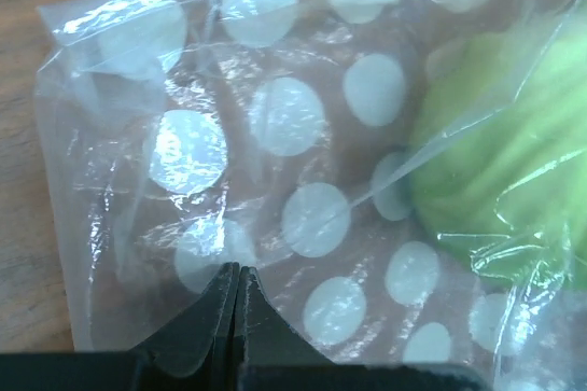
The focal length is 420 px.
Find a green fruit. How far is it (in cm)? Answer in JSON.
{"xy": [508, 198], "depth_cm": 15.7}
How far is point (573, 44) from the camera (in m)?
0.146
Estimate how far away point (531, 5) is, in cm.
19.1
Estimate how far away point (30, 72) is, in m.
0.125
